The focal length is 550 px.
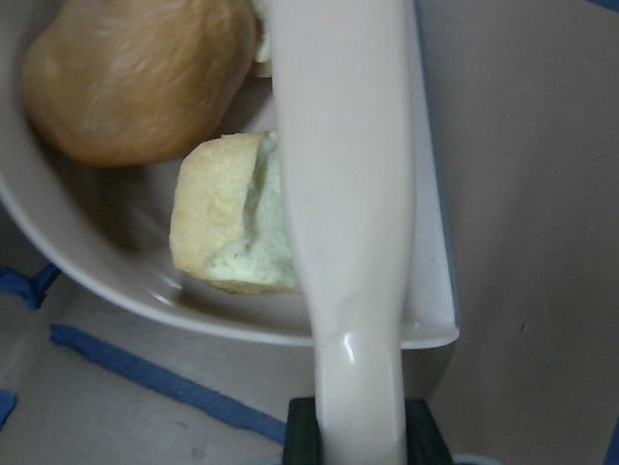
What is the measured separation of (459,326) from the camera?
236 mm

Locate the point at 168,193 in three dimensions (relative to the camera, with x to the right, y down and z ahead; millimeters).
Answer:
(-62, -17, 242)

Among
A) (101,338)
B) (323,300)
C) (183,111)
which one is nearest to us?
(323,300)

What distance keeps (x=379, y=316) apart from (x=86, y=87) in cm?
13.7

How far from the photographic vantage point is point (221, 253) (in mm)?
195

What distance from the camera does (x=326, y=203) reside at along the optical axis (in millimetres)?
151

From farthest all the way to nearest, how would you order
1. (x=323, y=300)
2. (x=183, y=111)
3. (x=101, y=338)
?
(x=101, y=338)
(x=183, y=111)
(x=323, y=300)

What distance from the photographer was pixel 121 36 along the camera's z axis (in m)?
0.198

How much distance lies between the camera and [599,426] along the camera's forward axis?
22.9 centimetres

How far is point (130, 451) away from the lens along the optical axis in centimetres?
22.6

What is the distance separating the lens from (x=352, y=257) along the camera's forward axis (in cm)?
14.9

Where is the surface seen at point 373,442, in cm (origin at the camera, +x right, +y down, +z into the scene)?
(1.6, 5.2, 13.5)

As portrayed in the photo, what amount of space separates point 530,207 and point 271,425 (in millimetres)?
149

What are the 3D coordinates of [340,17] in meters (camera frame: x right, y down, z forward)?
(0.009, -0.060, 0.153)

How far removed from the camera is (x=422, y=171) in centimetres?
24.8

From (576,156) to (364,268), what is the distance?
0.156m

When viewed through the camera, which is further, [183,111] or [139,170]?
[139,170]

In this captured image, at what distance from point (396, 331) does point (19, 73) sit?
0.184 meters

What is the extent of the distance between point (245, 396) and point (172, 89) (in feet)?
0.416

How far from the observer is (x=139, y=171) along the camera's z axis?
24.3 centimetres

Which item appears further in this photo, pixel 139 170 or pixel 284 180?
pixel 139 170

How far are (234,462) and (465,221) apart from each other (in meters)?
0.142
